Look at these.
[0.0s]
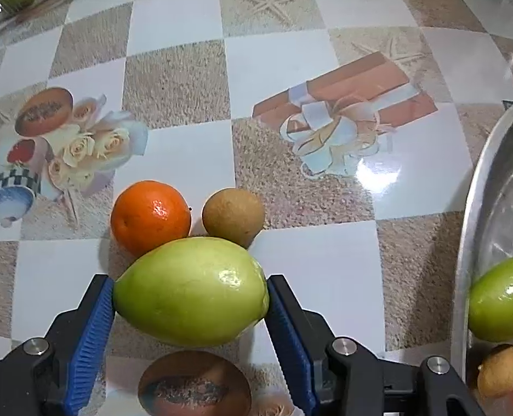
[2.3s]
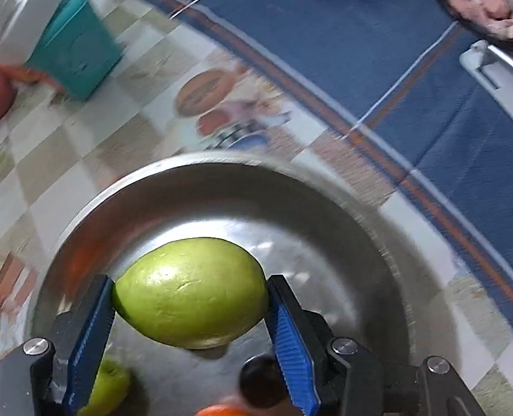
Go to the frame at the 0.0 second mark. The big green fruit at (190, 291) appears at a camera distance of 99 mm.
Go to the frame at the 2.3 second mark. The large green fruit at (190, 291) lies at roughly 98 mm from the camera.
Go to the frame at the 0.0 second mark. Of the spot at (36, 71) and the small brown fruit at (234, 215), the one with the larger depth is the spot at (36, 71).
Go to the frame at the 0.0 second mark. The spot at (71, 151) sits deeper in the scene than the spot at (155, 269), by 78 mm.
